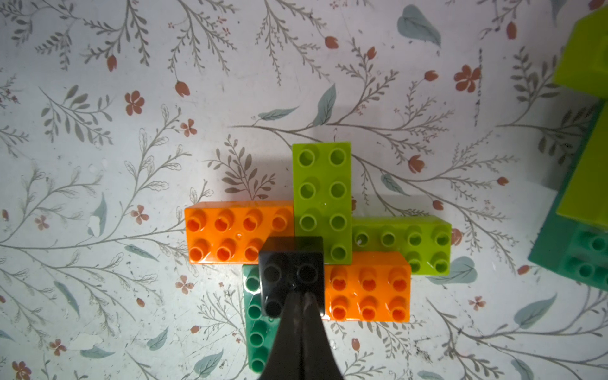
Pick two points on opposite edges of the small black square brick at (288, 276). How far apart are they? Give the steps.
True size ~ 2.9 cm
Edge pixels: (260, 277), (324, 275)
Apparent size = sqrt((324 - 260)**2 + (277 - 275)**2) = 64 px
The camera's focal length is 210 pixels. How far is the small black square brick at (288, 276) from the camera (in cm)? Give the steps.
Depth = focal length * true size / apparent size = 210 * 2.9 / 64 = 9.5 cm
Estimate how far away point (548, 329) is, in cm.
15.4
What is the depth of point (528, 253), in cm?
15.0
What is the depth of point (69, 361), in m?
0.187
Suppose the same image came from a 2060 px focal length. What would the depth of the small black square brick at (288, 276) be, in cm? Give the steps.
Depth = focal length * true size / apparent size = 2060 * 2.9 / 64 = 93.3 cm
